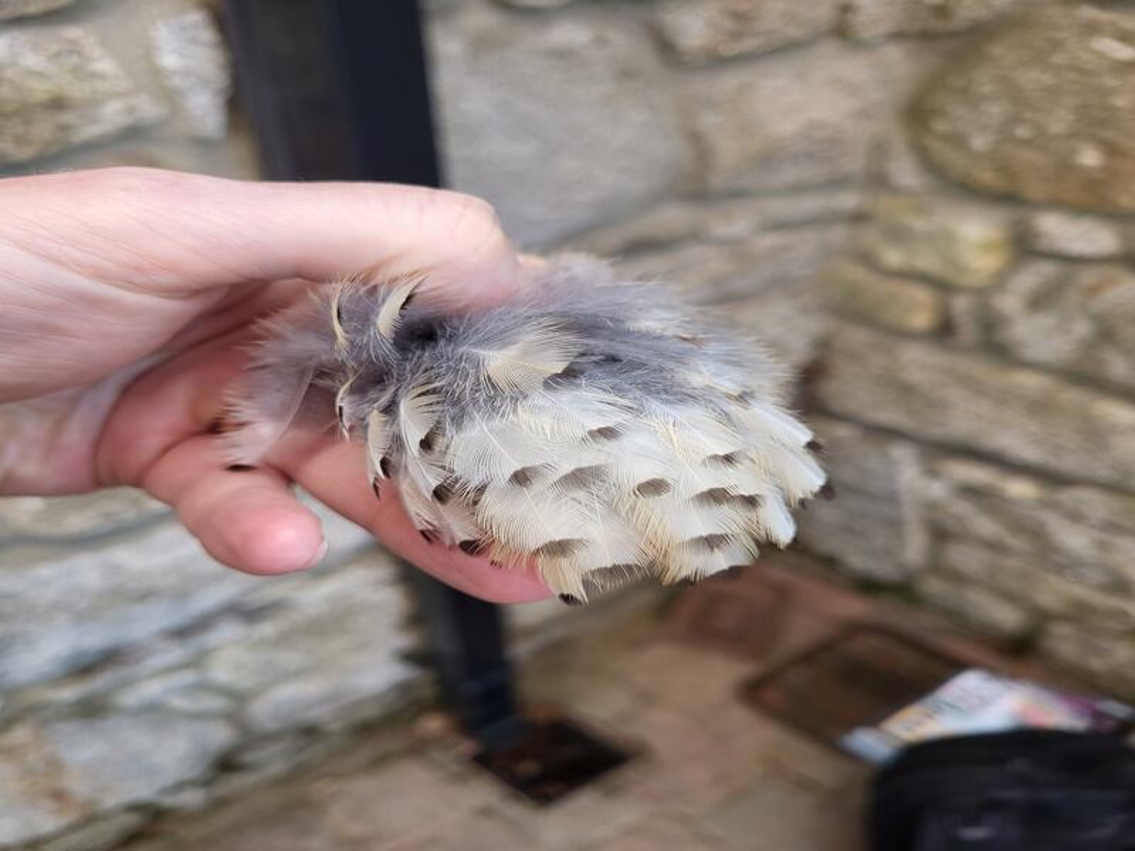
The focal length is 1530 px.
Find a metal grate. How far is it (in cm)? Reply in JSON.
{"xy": [849, 682], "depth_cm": 188.9}
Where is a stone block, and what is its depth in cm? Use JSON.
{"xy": [722, 220], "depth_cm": 186.6}
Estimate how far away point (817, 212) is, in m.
1.916
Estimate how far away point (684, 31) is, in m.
1.739
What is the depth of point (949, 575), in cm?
194.7
